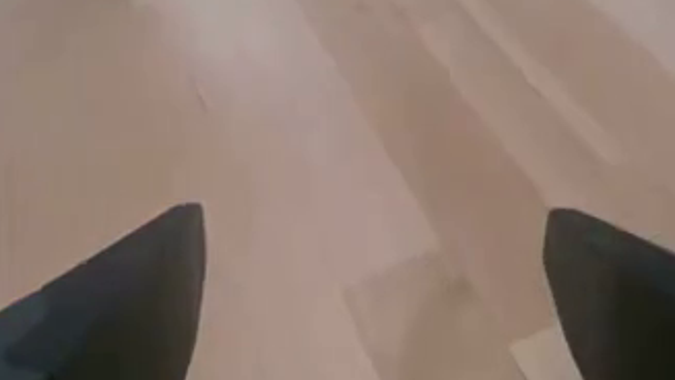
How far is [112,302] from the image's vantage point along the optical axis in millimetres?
71

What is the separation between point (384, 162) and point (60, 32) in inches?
9.13

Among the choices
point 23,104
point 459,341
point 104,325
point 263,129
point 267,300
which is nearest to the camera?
point 104,325

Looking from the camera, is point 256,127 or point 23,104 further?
point 23,104

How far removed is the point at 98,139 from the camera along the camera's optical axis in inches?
13.84

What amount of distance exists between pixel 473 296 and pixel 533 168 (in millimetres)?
72

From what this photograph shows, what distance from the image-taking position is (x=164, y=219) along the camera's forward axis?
9.5cm

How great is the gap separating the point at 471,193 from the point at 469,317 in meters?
0.062

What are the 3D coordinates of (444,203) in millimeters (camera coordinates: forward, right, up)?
(299, 47, -5)

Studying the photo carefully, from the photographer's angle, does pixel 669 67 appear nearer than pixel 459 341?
No

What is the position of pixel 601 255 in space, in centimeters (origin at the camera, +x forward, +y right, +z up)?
(9.2, 3.5, -0.9)

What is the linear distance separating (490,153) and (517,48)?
0.078 m

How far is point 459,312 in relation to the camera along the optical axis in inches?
10.37

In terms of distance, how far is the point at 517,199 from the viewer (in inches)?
11.59

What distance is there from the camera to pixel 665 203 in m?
0.282

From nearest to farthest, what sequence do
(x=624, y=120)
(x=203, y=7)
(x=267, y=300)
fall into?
(x=267, y=300)
(x=624, y=120)
(x=203, y=7)

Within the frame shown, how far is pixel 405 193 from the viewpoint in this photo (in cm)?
30.5

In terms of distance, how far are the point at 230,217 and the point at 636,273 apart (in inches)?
9.49

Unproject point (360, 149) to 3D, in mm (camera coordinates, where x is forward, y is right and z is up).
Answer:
(326, 11, 20)

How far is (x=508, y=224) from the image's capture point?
287 millimetres

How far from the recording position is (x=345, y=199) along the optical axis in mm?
307

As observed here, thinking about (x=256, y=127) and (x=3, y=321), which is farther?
(x=256, y=127)

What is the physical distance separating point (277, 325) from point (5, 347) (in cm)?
21.2
